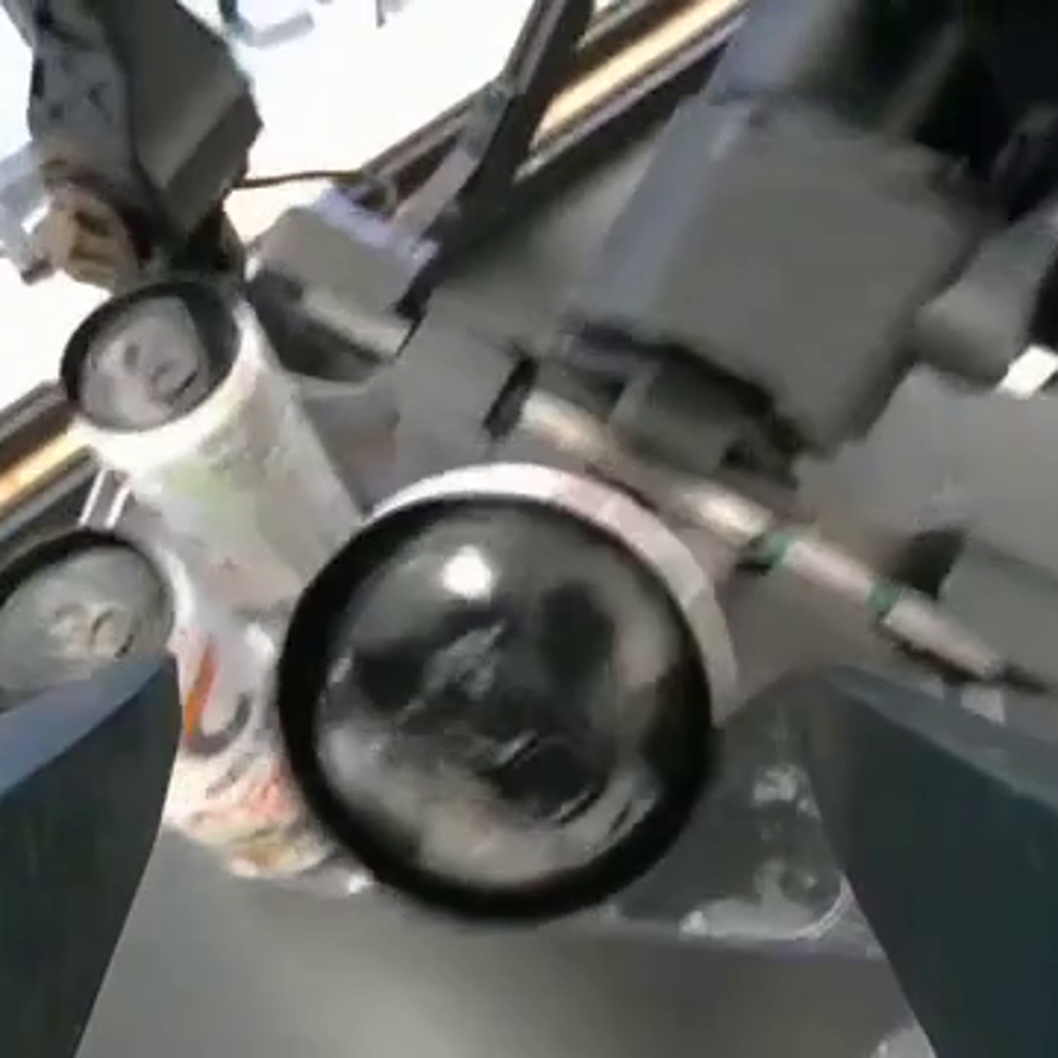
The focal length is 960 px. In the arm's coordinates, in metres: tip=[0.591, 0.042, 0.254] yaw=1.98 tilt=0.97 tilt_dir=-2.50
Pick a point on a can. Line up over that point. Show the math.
Can: at (177, 383)
Going straight down, the gripper lands at: (510, 728)
Error right in the image ≈ -0.094 m
Error up in the image ≈ 0.127 m
Image right, in the arm's axes = (cos(yaw), sin(yaw)) = (cos(1.98), sin(1.98)) = (-0.398, 0.917)
Image up, in the arm's axes = (-sin(yaw), cos(yaw)) = (-0.917, -0.398)
Move = error right * image right + error up * image up = -0.094 * (-0.398, 0.917) + 0.127 * (-0.917, -0.398) = (-0.079, -0.137) m
Target = tip + move = (0.591, 0.042) + (-0.079, -0.137) = (0.512, -0.095) m
Distance to move = sqrt((-0.079)^2 + (-0.137)^2) = 0.158 m
Lined up to begin with (within 0.02 m)? 0.158 >= 0.02, so no
